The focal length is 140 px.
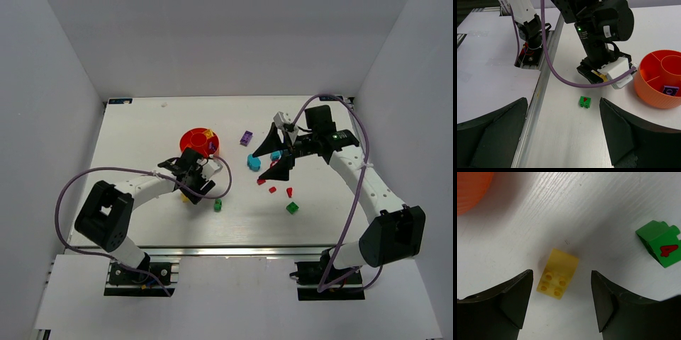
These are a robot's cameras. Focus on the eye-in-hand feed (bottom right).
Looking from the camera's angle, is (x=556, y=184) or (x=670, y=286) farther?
(x=670, y=286)

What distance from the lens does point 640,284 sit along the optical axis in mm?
167

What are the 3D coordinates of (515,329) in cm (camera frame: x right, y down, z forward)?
(-3.8, 5.5, 10.2)

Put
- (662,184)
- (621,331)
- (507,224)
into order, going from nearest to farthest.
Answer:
(621,331) → (662,184) → (507,224)

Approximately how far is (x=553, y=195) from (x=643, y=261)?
0.120m

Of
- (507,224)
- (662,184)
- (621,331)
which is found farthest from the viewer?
(507,224)

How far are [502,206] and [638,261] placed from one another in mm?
159

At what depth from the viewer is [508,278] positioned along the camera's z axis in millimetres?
183

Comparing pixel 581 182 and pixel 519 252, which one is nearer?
pixel 581 182

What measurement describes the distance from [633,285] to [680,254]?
2.67 inches

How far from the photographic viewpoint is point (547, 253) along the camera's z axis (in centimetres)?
16.1

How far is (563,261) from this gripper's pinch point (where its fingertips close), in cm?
1.3

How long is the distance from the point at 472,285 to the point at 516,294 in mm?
137

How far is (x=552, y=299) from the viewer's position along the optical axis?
19.2 cm

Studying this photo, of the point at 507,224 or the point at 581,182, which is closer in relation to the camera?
the point at 581,182

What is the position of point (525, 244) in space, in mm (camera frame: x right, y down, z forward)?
(-48, -15, 158)

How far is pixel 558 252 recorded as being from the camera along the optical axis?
15.5 centimetres

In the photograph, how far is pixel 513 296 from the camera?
98mm

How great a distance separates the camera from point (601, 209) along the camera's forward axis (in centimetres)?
13.4

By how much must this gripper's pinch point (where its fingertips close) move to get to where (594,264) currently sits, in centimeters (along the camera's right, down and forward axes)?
(3.8, -0.9, 1.1)

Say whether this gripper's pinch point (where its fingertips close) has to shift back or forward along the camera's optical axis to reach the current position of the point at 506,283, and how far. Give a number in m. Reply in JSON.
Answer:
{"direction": "back", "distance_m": 0.047}

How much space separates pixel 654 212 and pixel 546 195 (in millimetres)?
105

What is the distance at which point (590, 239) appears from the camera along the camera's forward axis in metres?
0.148

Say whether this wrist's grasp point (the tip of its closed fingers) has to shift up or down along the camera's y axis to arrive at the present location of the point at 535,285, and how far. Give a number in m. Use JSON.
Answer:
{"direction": "down", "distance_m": 0.021}

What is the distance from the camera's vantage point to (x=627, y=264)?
15.6 cm

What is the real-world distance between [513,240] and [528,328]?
6.04 inches

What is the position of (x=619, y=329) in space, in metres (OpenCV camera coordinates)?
(0.027, 0.037, 0.070)
